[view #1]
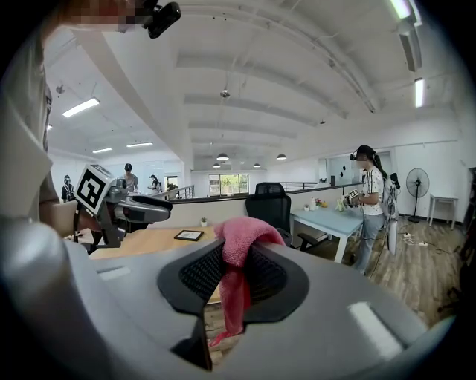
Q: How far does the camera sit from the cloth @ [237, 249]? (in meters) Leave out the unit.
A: 0.09
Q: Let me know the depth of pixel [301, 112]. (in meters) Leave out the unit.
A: 3.52
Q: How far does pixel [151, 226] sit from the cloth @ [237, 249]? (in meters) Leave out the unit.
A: 1.26
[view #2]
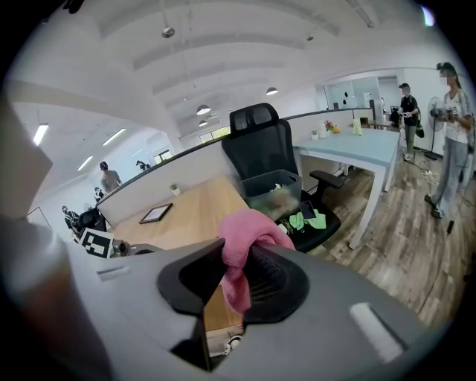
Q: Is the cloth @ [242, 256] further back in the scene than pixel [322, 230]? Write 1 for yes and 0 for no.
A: 0
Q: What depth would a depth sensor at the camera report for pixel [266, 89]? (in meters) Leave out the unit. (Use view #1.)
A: 2.51
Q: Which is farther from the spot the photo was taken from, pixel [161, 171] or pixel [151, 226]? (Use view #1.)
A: pixel [161, 171]
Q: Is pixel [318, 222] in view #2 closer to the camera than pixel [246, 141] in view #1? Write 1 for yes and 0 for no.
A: 1
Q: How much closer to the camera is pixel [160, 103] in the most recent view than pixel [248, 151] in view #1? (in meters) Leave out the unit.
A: 3.44
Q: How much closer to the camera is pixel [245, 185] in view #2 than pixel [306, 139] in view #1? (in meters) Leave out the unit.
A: 4.04
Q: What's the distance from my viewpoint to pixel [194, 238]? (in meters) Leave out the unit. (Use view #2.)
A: 0.35
